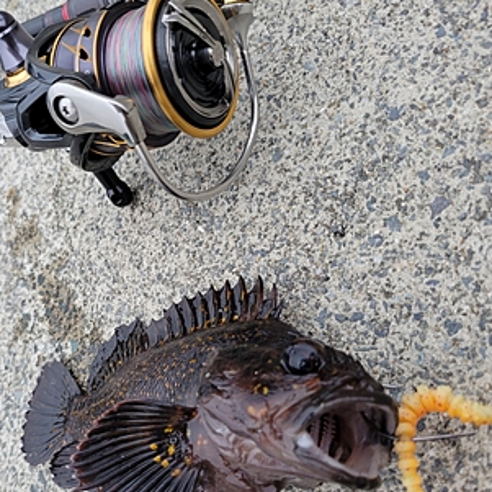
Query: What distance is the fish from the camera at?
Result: Approximately 12.6 inches.
